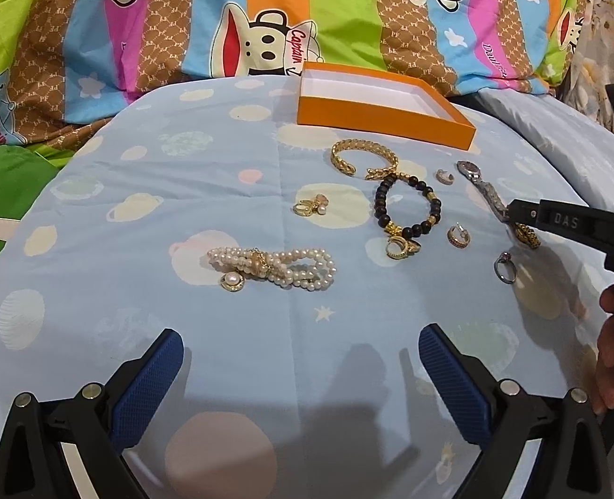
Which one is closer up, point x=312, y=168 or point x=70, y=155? It's point x=312, y=168.
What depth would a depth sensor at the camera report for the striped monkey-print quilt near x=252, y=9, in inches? 15.5 inches, roughly.
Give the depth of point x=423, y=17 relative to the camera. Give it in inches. The depth is 18.2 inches.
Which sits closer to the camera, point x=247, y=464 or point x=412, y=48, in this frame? That's point x=247, y=464.
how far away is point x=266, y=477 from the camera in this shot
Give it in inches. It's 3.5 inches away.
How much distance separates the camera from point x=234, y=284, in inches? It's about 5.9 inches away.
